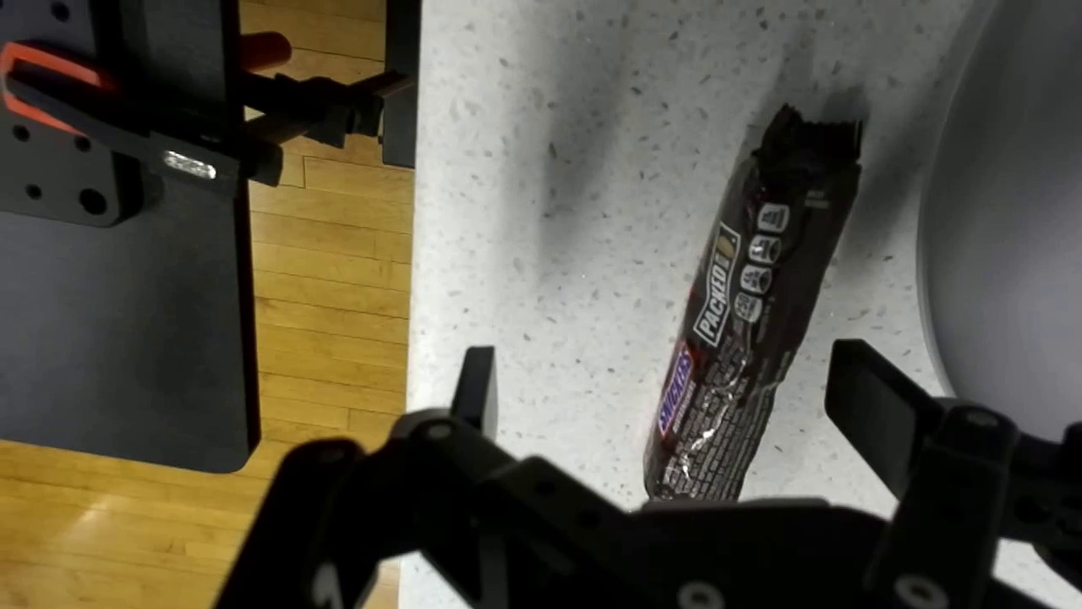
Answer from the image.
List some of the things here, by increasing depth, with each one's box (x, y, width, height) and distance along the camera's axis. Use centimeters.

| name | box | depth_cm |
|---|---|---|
| gray round plate | [918, 2, 164, 437] | 18.2 |
| black orange clamp | [0, 42, 281, 154] | 23.1 |

